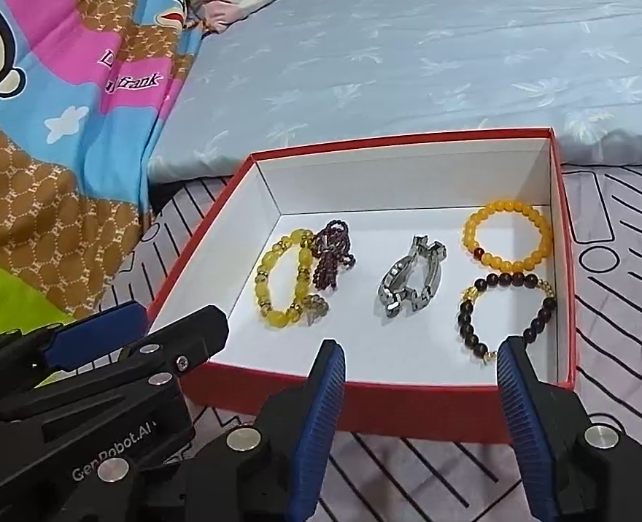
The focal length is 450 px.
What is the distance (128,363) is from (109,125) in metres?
0.491

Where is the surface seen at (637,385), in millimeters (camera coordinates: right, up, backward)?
(160, -68, -186)

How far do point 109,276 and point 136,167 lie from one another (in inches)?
4.85

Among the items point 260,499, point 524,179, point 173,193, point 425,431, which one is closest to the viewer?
point 260,499

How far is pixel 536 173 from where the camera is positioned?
279 mm

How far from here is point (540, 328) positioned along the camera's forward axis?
9.03 inches

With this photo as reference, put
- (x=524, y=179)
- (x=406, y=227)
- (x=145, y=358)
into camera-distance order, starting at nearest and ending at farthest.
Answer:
(x=145, y=358)
(x=524, y=179)
(x=406, y=227)

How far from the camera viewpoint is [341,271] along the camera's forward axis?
319mm

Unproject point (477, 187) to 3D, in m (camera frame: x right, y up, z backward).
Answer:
(0.110, 0.053, -0.305)

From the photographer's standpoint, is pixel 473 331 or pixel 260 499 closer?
pixel 260 499

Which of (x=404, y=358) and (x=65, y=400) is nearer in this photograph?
(x=65, y=400)

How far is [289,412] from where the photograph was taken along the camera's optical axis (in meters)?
0.094

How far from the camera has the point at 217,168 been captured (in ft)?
1.443

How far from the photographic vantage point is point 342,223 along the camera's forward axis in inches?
13.64

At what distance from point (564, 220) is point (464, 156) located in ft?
0.344

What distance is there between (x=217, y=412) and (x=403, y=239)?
17.5cm

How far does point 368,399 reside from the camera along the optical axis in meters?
0.188

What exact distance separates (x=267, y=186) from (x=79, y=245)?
26.5 centimetres

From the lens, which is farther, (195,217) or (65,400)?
(195,217)

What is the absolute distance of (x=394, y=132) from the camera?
357mm

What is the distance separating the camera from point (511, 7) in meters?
0.502

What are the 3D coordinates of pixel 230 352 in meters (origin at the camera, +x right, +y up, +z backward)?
(-0.063, -0.062, -0.303)

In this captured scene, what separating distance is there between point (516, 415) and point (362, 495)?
0.147 m
